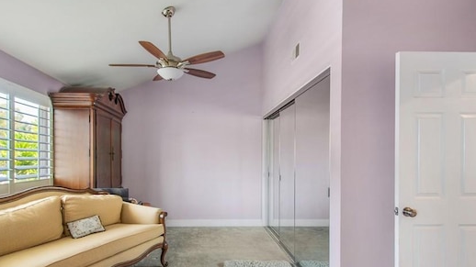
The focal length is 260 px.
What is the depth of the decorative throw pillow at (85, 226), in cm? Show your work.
Edge pixels: (68, 231), (102, 222)
Actual size ≈ 35.6 cm
Size in pixels = sqrt((102 - 68)^2 + (231 - 222)^2) = 35 px
Distance = focal length * actual size / size in pixels = 260 * 35.6 / 35 = 264.5 cm
